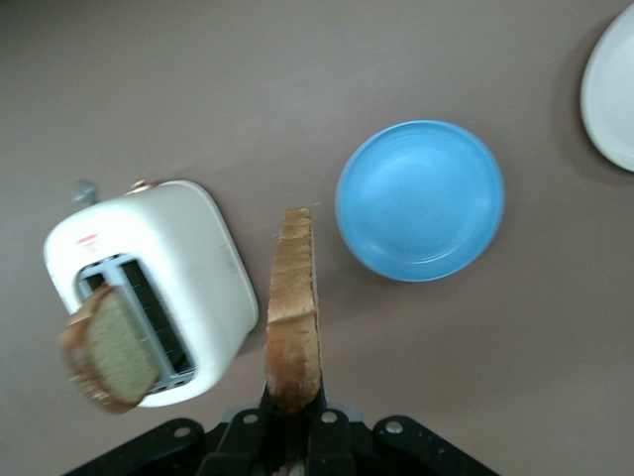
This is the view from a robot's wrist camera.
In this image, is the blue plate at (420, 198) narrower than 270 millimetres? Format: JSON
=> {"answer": true}
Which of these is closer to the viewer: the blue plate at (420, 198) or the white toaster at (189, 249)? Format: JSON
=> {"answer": "white toaster"}
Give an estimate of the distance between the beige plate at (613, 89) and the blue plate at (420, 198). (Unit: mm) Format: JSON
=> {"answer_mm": 246}
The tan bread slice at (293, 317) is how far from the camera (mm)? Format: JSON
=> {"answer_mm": 136}
